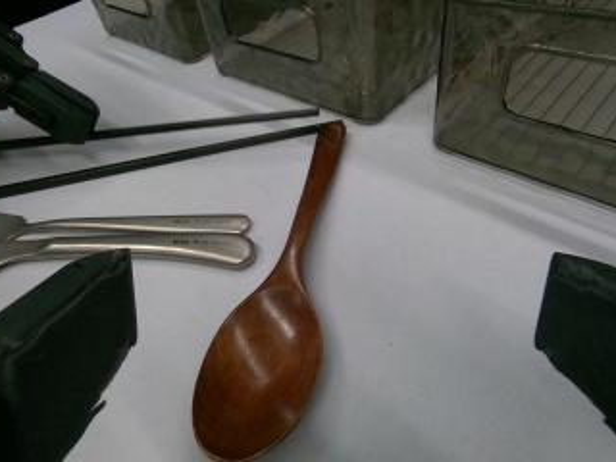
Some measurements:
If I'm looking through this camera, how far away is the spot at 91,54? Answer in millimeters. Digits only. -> 384
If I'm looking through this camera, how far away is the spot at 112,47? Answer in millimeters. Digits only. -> 391
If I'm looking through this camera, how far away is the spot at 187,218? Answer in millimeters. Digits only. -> 209
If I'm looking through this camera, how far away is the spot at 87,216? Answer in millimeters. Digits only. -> 226
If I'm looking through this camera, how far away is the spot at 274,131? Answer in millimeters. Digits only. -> 255
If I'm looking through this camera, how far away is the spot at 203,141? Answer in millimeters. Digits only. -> 260
